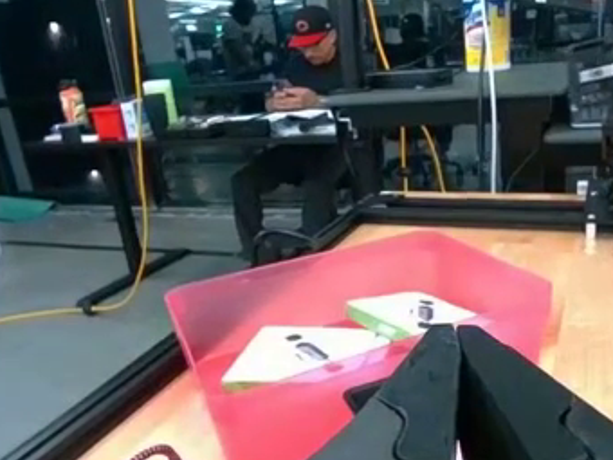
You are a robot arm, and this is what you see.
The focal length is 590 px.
I need to know which is nearer the camera, the point at <428, 359> or the point at <125, 177>.

point at <428, 359>

I'd like to know the distance between the point at <45, 172> and the point at <224, 2>. (in m) Just the number.

1.94

Estimate how far from the lens the point at <53, 175> is. (in m) Just the number.

4.64

